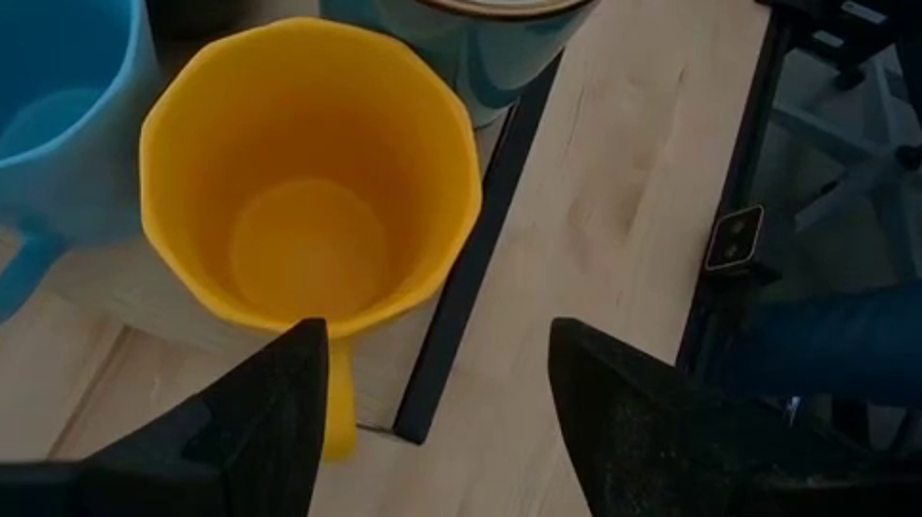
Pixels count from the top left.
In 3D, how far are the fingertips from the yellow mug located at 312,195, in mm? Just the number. 141
